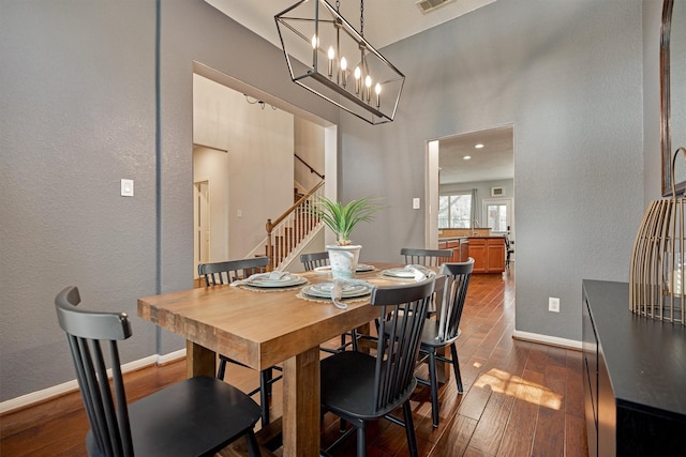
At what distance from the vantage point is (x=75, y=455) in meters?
1.41

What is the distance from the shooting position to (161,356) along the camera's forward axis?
7.86 feet

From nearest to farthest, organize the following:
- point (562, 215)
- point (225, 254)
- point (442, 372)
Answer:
point (442, 372) → point (562, 215) → point (225, 254)

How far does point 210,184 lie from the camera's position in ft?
19.1

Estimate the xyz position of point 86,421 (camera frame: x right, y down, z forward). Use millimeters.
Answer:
(-1410, 1060, 1690)

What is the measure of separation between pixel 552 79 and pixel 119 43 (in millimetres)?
3478

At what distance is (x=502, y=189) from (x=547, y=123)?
871 cm

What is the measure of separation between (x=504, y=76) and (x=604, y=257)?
6.04ft

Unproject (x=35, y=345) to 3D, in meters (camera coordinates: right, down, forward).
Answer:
(-1.87, 0.71, 1.87)

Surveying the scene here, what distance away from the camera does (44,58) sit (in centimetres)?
189

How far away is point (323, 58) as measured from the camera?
404cm

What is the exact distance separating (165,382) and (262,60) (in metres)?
3.04

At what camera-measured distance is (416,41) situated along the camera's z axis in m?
3.54

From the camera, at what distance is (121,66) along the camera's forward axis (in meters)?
2.21

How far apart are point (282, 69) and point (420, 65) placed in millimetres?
1560

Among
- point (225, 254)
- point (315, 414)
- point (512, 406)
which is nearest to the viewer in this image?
point (315, 414)

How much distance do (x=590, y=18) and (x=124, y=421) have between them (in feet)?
12.6

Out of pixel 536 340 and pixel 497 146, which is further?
pixel 497 146

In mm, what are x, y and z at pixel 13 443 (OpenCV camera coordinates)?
(-1601, 1047, 1495)

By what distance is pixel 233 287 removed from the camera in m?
1.51

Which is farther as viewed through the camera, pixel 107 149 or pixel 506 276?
pixel 506 276

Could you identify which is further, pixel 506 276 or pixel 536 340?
pixel 506 276

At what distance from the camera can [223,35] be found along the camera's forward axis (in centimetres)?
285
